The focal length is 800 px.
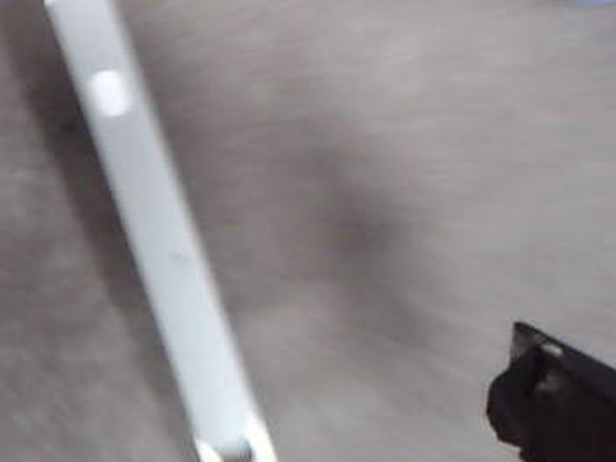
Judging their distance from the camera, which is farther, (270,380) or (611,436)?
(270,380)

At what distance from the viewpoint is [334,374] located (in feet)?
0.830

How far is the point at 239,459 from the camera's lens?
0.240 m

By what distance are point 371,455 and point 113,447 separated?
0.077m

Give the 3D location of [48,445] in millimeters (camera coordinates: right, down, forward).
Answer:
(-75, 62, 231)

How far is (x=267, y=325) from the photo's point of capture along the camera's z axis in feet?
0.830

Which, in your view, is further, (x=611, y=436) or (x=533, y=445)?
(x=533, y=445)

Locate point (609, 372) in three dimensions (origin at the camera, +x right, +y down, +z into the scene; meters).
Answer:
(0.041, 0.019, 0.117)

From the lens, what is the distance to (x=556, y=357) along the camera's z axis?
121mm

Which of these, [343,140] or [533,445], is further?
[343,140]

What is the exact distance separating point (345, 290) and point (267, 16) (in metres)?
0.101

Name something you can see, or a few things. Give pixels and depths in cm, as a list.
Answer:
- handle (163, 253): 23.7 cm

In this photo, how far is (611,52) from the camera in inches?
12.01

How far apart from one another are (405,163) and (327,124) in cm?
3.0

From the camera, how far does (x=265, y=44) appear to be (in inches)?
10.96

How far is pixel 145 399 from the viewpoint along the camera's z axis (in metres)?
0.240

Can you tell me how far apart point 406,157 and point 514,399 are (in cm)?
15.2

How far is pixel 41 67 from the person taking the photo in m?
0.260
